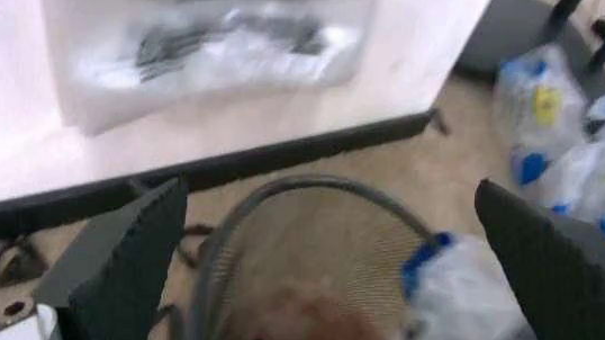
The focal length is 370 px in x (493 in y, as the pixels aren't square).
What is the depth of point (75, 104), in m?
0.305
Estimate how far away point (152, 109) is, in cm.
35.7
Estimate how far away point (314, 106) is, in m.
0.594
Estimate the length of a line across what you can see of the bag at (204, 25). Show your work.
Real size ≈ 33.4 cm
Edges: (47, 25), (367, 25)
Apparent size = 367 - 47 = 320 px
